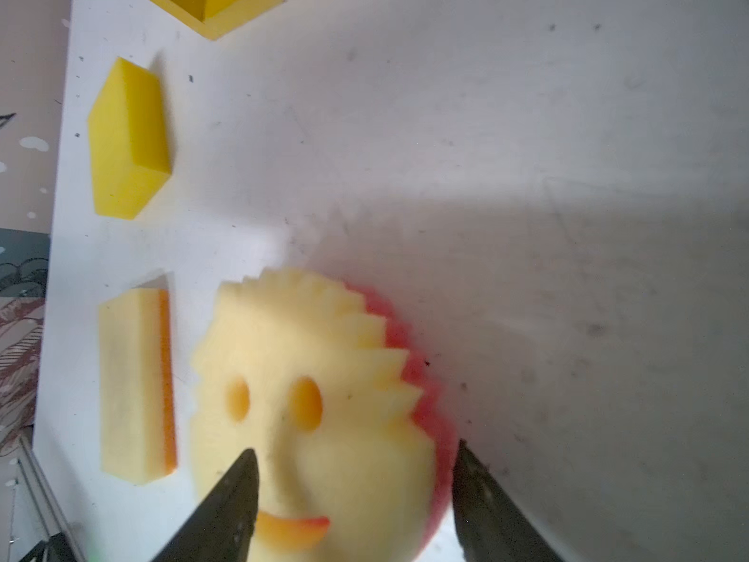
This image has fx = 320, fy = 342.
Query: For the yellow sponge located at (131, 161) and the round smiley sponge located at (317, 391) to be equally far from the camera by moving only the yellow sponge located at (131, 161), should the yellow sponge located at (131, 161) go toward the camera or away from the camera?
(A) away from the camera (B) toward the camera
Result: B
Query: Reading the image from its left edge, does the yellow sponge located at (131, 161) come later than the round smiley sponge located at (317, 391)?
(A) yes (B) no
Result: B
Query: If a sideways scanning beam hits the yellow sponge located at (131, 161) after the round smiley sponge located at (317, 391), is it travelling toward the right or left?
(A) right (B) left
Result: B
